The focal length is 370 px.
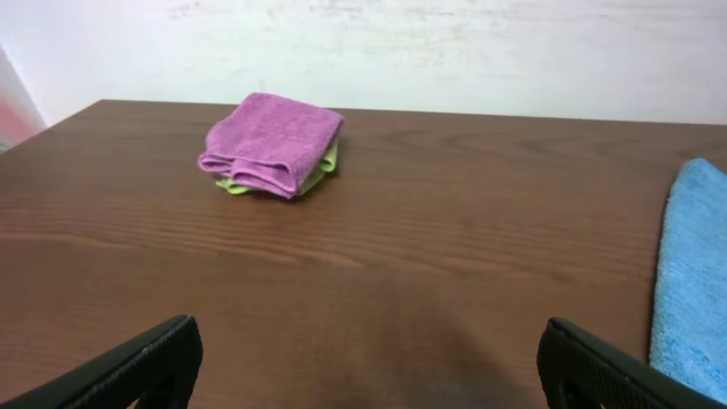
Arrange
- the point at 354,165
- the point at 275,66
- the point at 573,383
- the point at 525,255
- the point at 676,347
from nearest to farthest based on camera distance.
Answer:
the point at 573,383
the point at 676,347
the point at 525,255
the point at 354,165
the point at 275,66

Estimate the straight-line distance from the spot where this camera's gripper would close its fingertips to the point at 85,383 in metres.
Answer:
0.058

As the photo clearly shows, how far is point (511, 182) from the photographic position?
43.7 cm

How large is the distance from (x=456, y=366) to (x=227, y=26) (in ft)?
1.931

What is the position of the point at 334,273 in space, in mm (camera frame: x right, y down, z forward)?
(-28, 59, 324)

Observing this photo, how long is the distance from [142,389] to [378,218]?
316 millimetres

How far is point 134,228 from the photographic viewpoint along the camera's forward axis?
1.220 feet

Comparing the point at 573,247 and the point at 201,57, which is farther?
the point at 201,57

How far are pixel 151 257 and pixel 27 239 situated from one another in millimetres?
139

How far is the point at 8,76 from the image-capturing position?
0.669 meters

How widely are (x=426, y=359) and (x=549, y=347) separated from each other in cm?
18.3

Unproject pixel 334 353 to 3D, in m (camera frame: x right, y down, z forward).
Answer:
(-0.023, 0.106, 0.262)

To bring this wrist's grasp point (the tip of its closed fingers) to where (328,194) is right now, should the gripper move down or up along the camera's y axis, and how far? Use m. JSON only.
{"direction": "up", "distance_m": 0.046}

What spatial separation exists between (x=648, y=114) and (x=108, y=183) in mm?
778

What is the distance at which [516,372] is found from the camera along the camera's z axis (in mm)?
250

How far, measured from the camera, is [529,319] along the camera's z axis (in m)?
0.284

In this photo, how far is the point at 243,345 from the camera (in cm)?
26.7

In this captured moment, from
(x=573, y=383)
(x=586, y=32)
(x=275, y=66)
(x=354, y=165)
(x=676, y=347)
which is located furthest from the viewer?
(x=275, y=66)

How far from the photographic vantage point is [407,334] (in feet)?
0.899

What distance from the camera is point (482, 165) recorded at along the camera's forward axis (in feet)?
1.537

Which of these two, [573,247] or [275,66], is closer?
[573,247]

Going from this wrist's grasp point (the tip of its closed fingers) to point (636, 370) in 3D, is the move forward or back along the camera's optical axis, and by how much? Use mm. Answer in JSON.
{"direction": "back", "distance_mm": 30}

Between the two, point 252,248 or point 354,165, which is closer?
point 252,248

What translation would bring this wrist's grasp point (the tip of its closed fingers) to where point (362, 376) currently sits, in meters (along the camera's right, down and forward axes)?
(-0.002, 0.082, 0.153)

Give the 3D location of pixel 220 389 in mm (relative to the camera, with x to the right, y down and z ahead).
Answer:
(-96, 122, 242)

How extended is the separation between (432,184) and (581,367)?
36.3 centimetres

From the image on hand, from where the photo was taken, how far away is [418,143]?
0.515 meters
